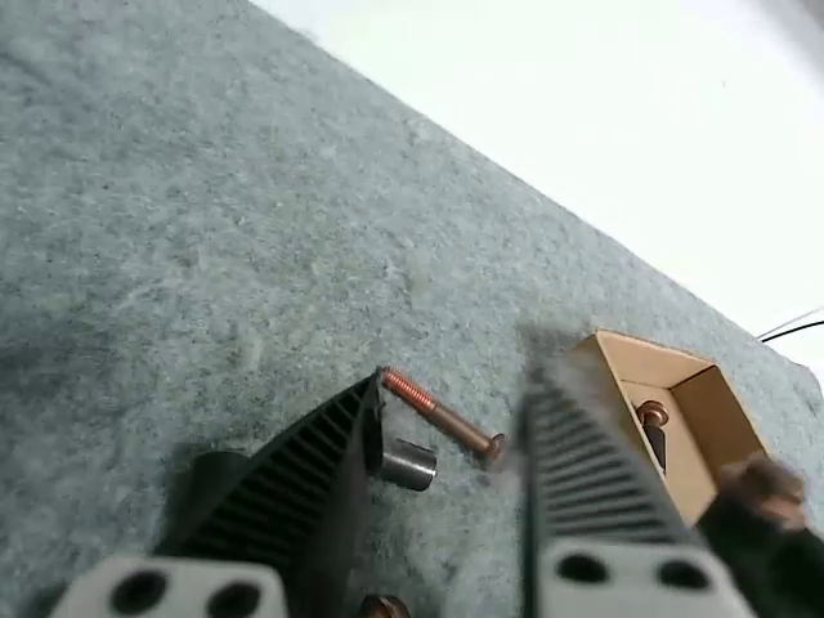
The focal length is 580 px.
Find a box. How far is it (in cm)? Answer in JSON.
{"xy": [711, 434], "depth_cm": 41.4}
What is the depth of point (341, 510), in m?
0.102
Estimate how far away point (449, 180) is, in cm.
41.8
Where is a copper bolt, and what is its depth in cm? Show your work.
Position in the image: (487, 447)
Edges: (391, 368), (498, 454)
Apparent size = √((498 - 391)² + (454 - 368)²) = 137 px
Physical size ≈ 6.4 cm
Distance = focal length · physical size / apparent size = 580 · 6.4 / 137 = 27.1 cm
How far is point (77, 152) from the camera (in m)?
0.237
